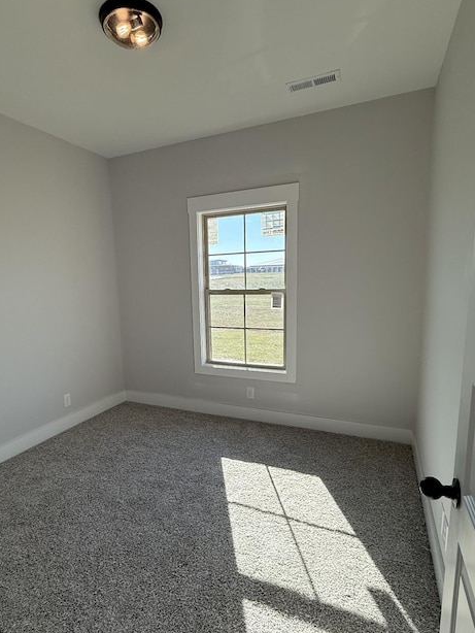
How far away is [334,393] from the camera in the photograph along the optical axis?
10.1 ft

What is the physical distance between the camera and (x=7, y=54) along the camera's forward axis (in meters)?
1.95

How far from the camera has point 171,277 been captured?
355cm

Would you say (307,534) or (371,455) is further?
(371,455)

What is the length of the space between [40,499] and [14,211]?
86.0 inches

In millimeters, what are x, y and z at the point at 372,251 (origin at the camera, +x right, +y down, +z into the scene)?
(1039, -499, 2855)

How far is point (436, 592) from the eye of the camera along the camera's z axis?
1545 millimetres

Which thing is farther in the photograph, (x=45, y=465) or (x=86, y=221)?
(x=86, y=221)

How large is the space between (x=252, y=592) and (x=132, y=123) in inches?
129

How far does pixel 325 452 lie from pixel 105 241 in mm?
2930

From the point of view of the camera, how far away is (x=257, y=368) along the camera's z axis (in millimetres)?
3401

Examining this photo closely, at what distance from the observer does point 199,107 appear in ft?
8.85

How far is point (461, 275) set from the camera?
1.55 metres

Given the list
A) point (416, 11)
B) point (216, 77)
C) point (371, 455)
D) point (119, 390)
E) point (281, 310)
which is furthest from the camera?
point (119, 390)

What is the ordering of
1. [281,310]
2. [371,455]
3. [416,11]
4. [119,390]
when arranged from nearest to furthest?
[416,11], [371,455], [281,310], [119,390]

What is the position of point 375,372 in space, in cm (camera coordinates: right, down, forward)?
(112, 47, 295)

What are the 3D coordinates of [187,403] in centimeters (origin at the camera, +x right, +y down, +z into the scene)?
(-56, 94, 365)

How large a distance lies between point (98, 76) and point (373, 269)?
2.35 meters

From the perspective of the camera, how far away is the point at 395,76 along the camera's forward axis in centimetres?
244

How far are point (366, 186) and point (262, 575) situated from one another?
8.79ft

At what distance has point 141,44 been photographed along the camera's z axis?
183cm

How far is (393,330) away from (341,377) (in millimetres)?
568

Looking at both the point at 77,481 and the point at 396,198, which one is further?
the point at 396,198
